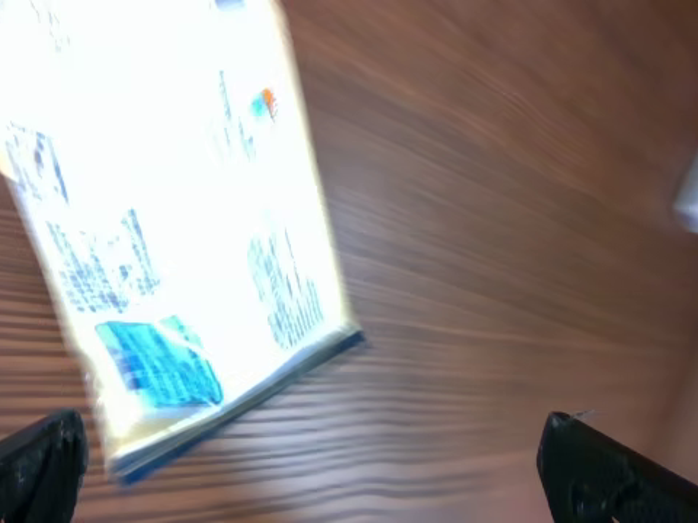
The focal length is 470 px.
Give the depth of the spot at column 617, row 291 relative to the camera. Roughly is fine. Don't use digits.
forty-six centimetres
Give the depth of the spot at column 58, row 192 relative to the camera. Roughly is fine. Don't use digits.
seventeen centimetres
Give the depth of the spot at column 679, row 272 relative to the camera. Roughly is fine. Don't use digits.
fifty-four centimetres
Give the depth of the spot at column 560, row 372 relative to the camera. Roughly is fine. Don't use digits.
forty-four centimetres
